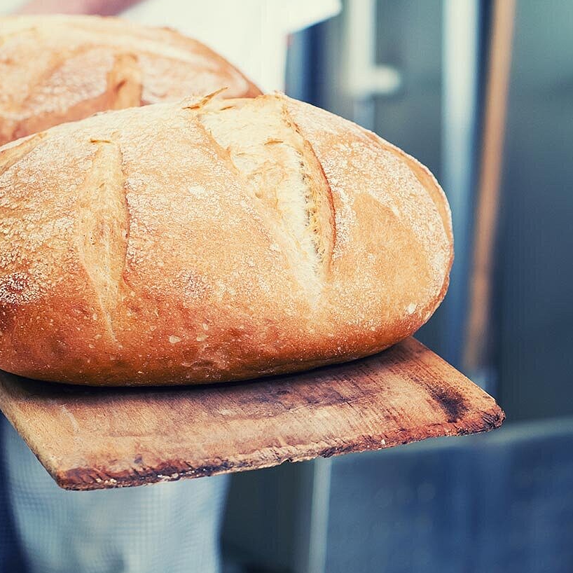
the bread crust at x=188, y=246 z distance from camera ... 85.4 centimeters
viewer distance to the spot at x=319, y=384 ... 88.2 centimeters
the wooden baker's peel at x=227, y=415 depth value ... 84.0 centimeters
